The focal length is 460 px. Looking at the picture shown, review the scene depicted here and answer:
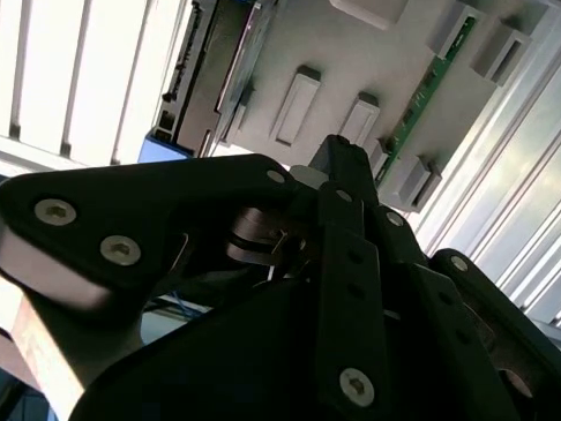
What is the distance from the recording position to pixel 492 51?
11.55 inches

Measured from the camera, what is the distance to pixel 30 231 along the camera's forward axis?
0.242 feet

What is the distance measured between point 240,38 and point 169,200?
0.102 m

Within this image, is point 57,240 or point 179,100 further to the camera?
point 179,100

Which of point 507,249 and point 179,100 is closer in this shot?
point 179,100

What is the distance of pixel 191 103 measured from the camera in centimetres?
18.6

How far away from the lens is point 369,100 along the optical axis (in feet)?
1.062

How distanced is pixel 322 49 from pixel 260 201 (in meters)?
0.230

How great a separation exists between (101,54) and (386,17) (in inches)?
9.27

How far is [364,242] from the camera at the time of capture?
0.101 m

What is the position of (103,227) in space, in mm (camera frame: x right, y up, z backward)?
(-30, -3, -80)

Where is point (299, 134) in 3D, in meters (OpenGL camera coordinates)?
(0.015, 0.058, -0.343)

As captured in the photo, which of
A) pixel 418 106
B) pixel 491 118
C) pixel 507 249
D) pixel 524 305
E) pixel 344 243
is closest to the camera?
pixel 344 243

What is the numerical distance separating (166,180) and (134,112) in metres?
0.278

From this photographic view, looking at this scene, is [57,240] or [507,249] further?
[507,249]

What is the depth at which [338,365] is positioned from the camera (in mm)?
68

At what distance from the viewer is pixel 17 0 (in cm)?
31.4

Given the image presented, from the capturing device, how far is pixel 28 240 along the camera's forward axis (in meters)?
0.073

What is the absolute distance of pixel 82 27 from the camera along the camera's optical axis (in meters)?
0.322

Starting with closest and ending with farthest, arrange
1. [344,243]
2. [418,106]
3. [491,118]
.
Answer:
[344,243] < [418,106] < [491,118]

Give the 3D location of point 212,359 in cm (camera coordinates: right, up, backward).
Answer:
(-1.0, -2.3, -7.1)

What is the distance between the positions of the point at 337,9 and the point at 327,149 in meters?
0.180

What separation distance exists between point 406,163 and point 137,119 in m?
0.210
